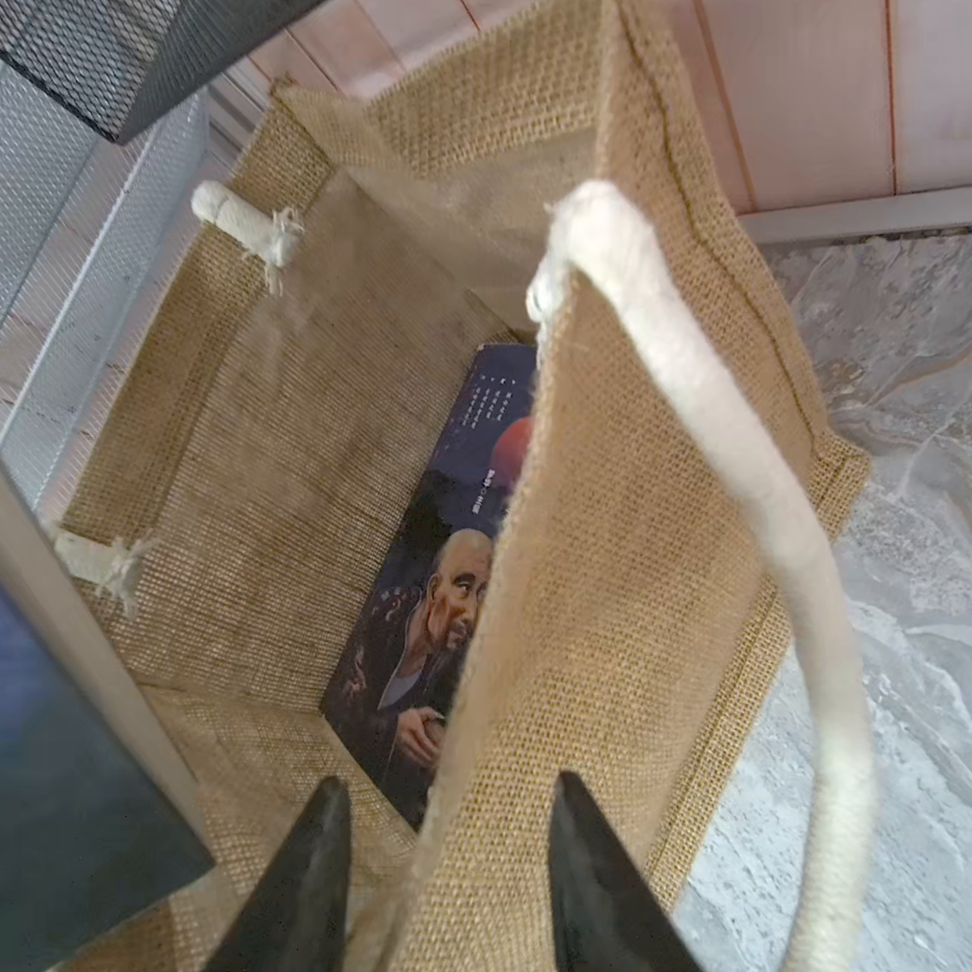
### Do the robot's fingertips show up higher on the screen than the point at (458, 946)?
Yes.

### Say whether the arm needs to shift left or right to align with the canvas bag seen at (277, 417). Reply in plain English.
In the photo, the canvas bag seen at (277, 417) is found to the left of the gripper.

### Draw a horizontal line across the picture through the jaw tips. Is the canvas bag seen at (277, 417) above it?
Yes.

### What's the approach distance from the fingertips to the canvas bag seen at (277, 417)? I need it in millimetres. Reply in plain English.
In the gripper's forward direction, the gap from the tips to the canvas bag seen at (277, 417) measures 177 mm.

